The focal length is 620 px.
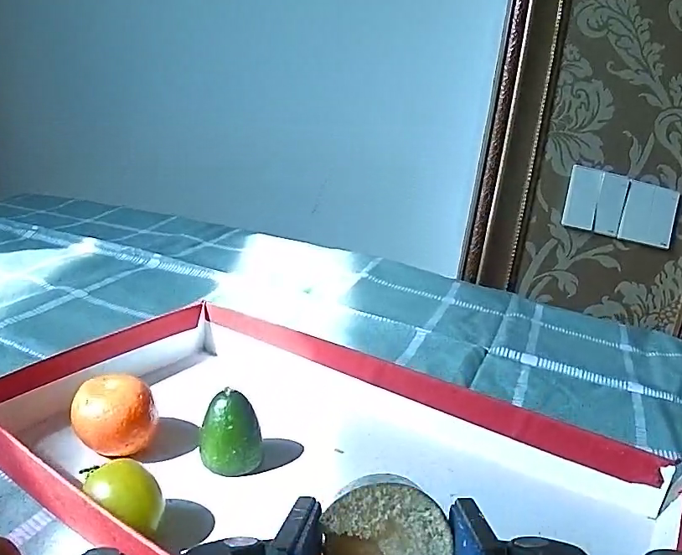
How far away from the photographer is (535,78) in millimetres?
802

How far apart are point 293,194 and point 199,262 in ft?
1.17

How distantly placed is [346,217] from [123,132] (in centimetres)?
39.4

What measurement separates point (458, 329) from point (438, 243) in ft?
1.32

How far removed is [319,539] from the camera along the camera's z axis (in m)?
0.12

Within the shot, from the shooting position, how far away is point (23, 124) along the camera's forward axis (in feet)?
3.22

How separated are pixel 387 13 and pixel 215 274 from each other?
1.626ft

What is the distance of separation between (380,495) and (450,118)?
806 mm

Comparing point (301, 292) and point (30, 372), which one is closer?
point (30, 372)

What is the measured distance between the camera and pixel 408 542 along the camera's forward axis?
122 millimetres

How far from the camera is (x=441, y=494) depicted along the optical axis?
0.29 metres

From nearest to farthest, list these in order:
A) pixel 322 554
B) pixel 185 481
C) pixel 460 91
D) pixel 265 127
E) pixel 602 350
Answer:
pixel 322 554
pixel 185 481
pixel 602 350
pixel 460 91
pixel 265 127

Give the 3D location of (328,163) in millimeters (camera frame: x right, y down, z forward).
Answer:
(-20, -171, 926)

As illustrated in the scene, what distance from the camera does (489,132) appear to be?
0.82 metres

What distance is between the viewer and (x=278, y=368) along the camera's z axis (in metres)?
0.39

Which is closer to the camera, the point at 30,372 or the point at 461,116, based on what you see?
the point at 30,372

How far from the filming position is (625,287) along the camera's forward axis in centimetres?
87.1

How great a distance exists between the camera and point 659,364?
517 millimetres

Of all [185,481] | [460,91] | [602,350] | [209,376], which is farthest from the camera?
[460,91]

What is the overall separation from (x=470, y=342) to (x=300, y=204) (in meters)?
0.51

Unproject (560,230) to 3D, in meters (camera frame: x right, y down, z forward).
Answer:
(0.310, -0.072, 0.859)

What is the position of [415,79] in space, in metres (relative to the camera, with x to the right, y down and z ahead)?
(0.102, -0.286, 0.866)

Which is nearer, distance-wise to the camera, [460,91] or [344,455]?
[344,455]
